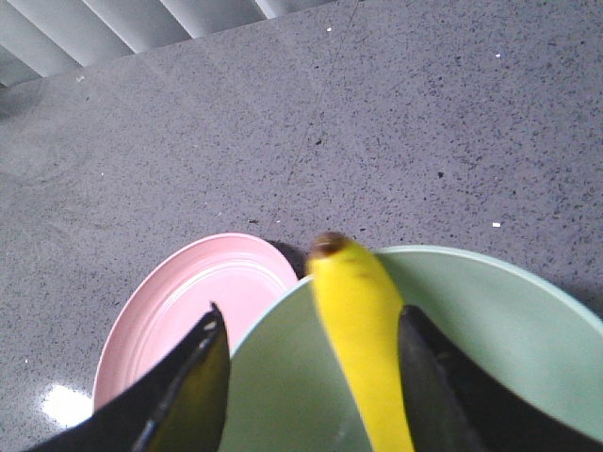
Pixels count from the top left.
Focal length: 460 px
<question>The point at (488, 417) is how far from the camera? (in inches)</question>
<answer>Approximately 2.7 in.</answer>
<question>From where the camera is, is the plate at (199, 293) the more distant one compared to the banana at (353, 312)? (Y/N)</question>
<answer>Y</answer>
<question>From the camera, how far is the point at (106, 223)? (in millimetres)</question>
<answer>The point at (106, 223) sits about 552 mm away.</answer>
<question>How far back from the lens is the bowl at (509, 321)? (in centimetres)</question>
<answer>The bowl at (509, 321) sits about 20.7 cm away.</answer>
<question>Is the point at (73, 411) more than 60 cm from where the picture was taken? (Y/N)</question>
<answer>N</answer>
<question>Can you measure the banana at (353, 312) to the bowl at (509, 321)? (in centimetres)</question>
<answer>7.0 cm or so.</answer>
